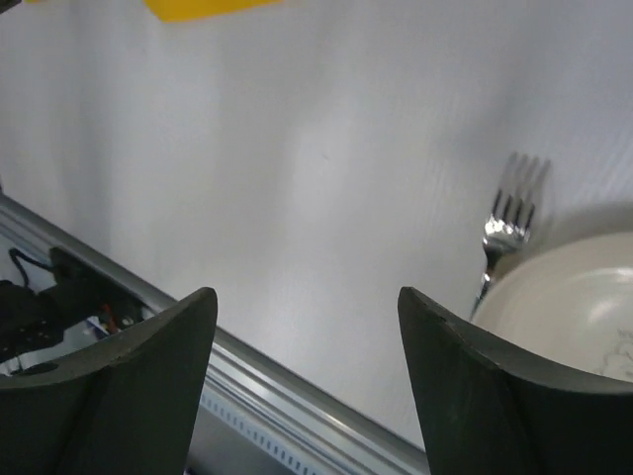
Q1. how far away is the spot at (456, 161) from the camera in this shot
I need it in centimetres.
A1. 25 centimetres

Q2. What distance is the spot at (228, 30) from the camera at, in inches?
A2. 12 inches

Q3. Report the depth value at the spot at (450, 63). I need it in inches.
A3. 9 inches

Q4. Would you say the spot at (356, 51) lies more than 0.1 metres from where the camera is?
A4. Yes

